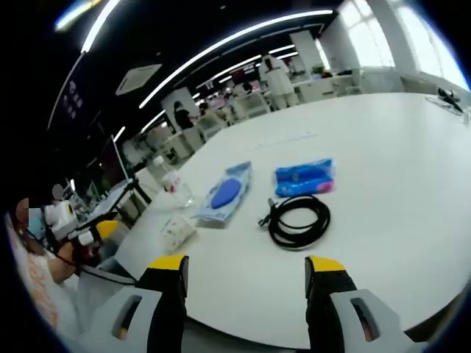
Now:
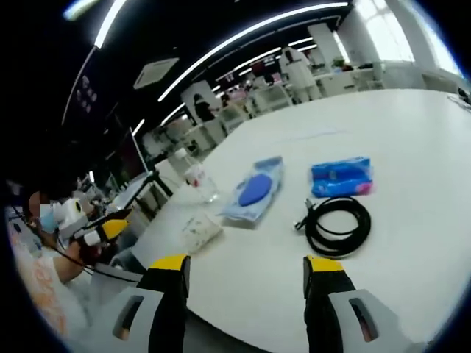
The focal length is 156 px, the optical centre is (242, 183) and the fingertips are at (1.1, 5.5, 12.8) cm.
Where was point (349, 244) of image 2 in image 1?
[308, 237]
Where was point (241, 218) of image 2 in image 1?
[212, 219]
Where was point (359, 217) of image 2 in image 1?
[319, 212]
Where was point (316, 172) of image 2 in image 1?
[279, 174]
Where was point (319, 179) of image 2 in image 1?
[282, 180]
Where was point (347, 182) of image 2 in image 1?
[309, 182]
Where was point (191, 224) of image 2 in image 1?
[168, 225]
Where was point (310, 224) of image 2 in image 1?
[273, 221]
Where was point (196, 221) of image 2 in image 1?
[172, 223]
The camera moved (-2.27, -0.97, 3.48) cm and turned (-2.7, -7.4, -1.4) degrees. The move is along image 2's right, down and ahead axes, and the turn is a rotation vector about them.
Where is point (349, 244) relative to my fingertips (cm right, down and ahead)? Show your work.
In image 1: (308, 237)
Lens distortion: too large to triangulate
Depth ≈ 17.0 cm
Right of the camera ≈ 14.9 cm
Down from the camera ≈ 8.5 cm
Offset = (right, down, depth) - fingertips = (14.9, 8.5, 17.0) - (1.1, 5.5, 12.8) = (13.8, 3.0, 4.2) cm
Is that point where the fingertips would close? no
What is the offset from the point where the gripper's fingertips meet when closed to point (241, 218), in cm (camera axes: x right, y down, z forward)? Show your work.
In image 1: (212, 219)
Lens distortion: small
Corrected for the turn = (212, 219) rotated by (2.7, 7.4, 1.4) degrees = (232, 210)
Parallax in x = 232 - 241 = -9 px, too small to triangulate
Depth ≈ 31.3 cm
Right of the camera = (x - centre x) × depth / focal length = (241 - 242) × 31.3 / 156 = -0.2 cm
Down from the camera = (y - centre y) × depth / focal length = (218 - 183) × 31.3 / 156 = 7.0 cm
Offset = (right, down, depth) - fingertips = (-0.2, 7.0, 31.3) - (1.1, 5.5, 12.8) = (-1.3, 1.5, 18.5) cm
Is that point where the fingertips would close? no
